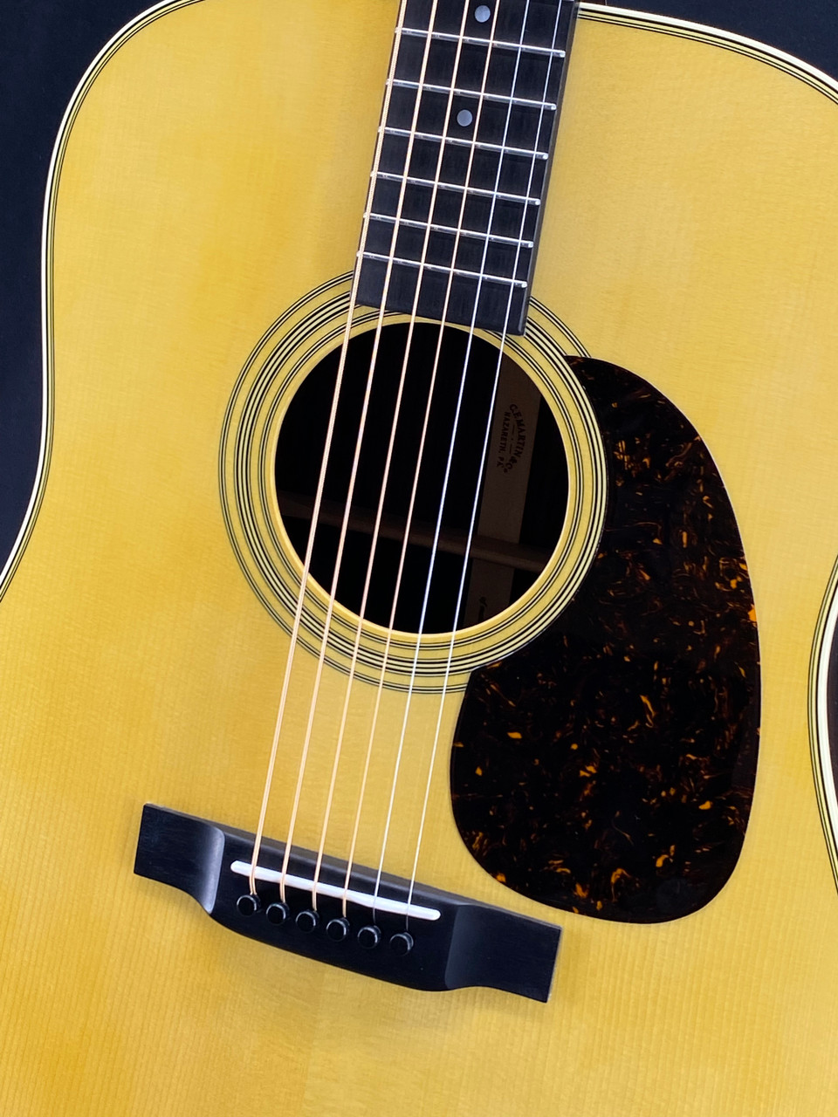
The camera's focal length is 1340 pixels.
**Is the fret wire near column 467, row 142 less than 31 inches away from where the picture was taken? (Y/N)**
Y

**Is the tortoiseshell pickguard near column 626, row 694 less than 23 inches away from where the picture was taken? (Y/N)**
Y

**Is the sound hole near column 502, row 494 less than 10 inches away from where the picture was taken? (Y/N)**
N

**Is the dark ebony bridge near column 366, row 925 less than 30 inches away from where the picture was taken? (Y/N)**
Y

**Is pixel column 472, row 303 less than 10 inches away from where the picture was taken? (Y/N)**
N

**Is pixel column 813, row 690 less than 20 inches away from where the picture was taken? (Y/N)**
Y

